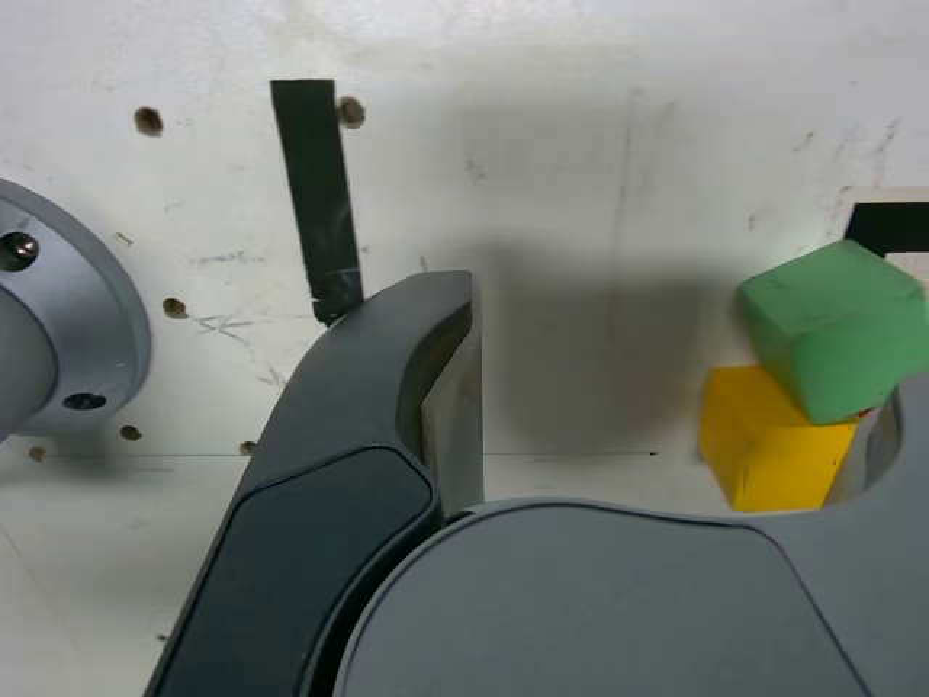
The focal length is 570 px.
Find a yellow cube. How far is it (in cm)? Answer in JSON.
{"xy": [762, 443], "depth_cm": 19.9}
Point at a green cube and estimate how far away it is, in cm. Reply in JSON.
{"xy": [835, 327], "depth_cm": 17.4}
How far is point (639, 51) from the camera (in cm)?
16.7
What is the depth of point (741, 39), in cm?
16.6
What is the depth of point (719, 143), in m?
0.181
